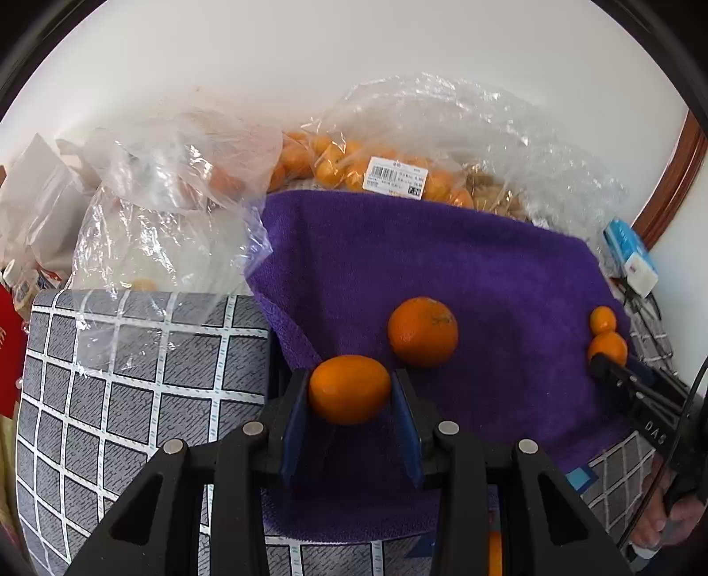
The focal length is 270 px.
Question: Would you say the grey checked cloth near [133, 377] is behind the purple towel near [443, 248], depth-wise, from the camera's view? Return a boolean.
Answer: false

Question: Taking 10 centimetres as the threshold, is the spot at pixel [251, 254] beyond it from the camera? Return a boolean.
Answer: true

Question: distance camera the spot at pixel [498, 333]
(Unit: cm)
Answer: 18 centimetres

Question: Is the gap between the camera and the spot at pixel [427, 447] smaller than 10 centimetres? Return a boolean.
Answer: true

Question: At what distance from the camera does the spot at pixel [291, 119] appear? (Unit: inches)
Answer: 10 inches

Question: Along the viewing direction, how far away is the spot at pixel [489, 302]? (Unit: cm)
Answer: 19 centimetres

